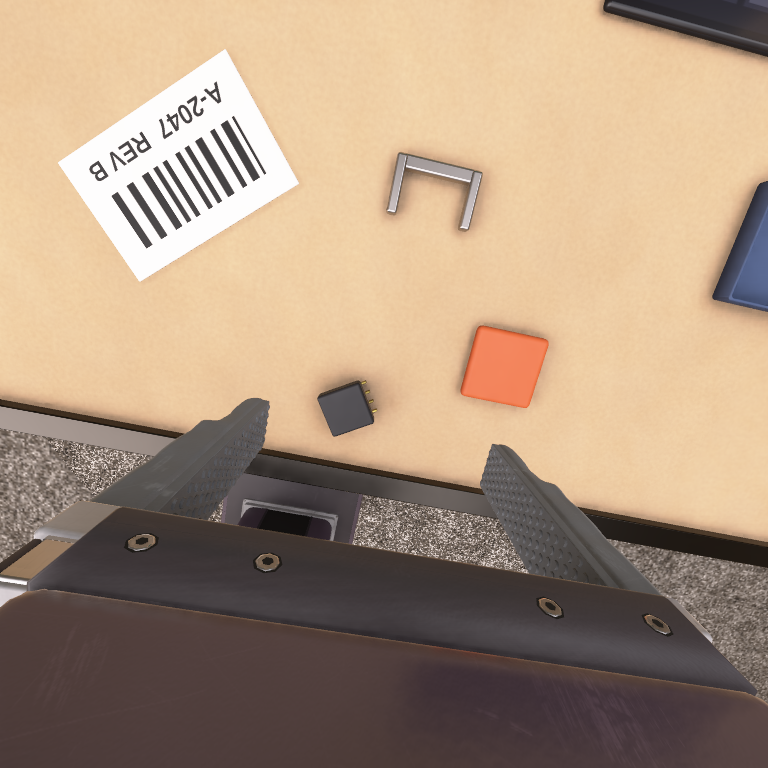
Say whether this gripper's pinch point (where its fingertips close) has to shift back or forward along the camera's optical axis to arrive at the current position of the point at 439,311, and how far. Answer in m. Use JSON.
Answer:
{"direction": "forward", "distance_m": 0.222}

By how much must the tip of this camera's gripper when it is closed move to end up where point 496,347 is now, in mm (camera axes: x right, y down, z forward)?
(126, -70, 218)

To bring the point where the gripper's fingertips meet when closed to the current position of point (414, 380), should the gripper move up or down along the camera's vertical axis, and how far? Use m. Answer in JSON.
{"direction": "up", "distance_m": 0.034}

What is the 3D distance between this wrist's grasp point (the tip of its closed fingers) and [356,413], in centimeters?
22.2

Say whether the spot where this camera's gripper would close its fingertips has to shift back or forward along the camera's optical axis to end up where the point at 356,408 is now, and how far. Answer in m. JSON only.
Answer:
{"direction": "forward", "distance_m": 0.218}

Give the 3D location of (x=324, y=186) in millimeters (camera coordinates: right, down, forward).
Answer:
(-61, -201, 373)

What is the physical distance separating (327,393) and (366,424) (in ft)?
0.18

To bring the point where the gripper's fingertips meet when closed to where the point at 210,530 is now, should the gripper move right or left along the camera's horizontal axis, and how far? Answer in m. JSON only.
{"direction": "left", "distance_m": 0.029}

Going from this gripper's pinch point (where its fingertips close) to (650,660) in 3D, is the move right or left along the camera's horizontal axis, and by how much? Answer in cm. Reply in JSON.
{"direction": "right", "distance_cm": 4.6}

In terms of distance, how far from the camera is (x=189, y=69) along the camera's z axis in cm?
34.8

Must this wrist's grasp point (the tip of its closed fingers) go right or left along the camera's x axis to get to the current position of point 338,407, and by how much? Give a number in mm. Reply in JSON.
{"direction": "left", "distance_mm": 47}

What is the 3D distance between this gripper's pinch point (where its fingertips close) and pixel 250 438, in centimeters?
6.1

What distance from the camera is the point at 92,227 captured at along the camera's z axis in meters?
0.38

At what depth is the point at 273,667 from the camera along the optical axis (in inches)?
1.77

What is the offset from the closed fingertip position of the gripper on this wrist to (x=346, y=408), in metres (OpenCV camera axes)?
(-0.038, -0.003, 0.218)

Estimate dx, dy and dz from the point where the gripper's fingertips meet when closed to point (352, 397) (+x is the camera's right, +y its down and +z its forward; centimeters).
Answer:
(-3.1, -1.5, 21.5)

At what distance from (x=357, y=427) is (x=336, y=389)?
48 mm

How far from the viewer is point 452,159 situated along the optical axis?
14.53 inches

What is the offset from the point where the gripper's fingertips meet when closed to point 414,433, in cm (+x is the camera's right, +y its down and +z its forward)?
(3.9, 2.9, 25.6)

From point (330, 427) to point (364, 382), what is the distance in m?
0.06
